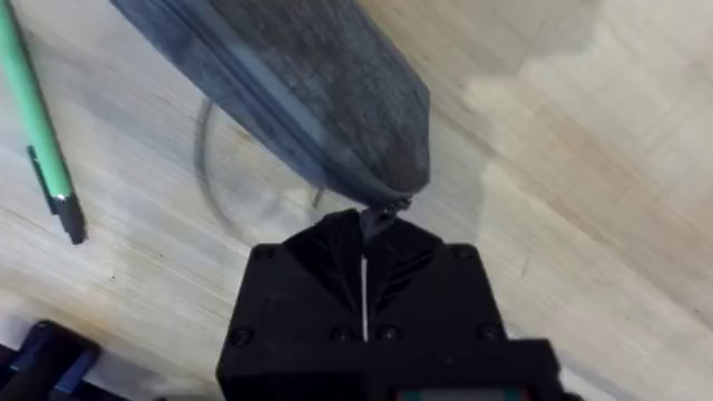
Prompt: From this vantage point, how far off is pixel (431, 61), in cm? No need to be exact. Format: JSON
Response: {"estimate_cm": 22}

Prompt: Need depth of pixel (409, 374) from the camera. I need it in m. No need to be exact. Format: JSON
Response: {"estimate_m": 0.09}

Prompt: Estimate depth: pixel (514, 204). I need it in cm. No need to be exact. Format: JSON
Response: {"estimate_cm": 26}

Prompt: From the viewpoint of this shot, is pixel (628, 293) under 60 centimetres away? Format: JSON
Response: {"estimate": true}

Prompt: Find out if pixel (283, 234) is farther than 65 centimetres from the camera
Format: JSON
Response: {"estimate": false}

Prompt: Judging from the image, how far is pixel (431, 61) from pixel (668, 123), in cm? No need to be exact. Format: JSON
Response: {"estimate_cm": 15}

